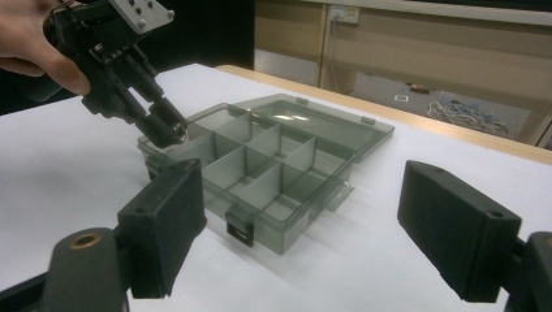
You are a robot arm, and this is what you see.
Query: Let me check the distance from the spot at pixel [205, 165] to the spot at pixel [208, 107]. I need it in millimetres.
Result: roughly 171 millimetres
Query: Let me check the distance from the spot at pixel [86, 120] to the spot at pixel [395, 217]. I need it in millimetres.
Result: roughly 440 millimetres
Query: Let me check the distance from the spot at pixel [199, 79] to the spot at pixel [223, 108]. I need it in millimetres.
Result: roughly 224 millimetres
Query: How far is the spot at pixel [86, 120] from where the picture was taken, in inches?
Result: It's roughly 16.6 inches from the lens.
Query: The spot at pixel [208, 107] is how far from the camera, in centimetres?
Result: Looks like 46.8 centimetres.
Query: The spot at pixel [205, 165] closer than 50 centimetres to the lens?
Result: yes
